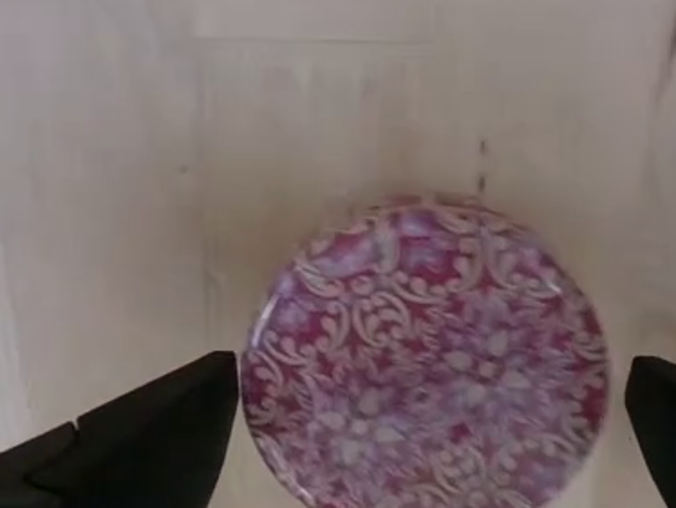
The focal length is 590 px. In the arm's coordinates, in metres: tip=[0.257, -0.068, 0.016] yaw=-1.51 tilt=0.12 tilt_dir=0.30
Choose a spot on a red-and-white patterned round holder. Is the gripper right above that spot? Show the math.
Red-and-white patterned round holder: pixel (423, 371)
Spot straight below the gripper: (429, 379)
Gap right in the picture ~ -0.002 m
Gap up in the picture ~ 0.007 m
Picture right, in the arm's axes = (cos(yaw), sin(yaw)) = (cos(-1.51), sin(-1.51)) = (0.061, -0.998)
Picture up, in the arm's axes = (-sin(yaw), cos(yaw)) = (0.998, 0.061)
Move = gap right * picture right + gap up * picture up = -0.002 * (0.061, -0.998) + 0.007 * (0.998, 0.061) = (0.007, 0.002) m
Goal = tip + move = (0.257, -0.068) + (0.007, 0.002) = (0.264, -0.066) m
Length of the move = sqrt(0.007**2 + 0.002**2) = 0.007 m
Lined up (within 0.02 m)? 0.007 < 0.02, so yes
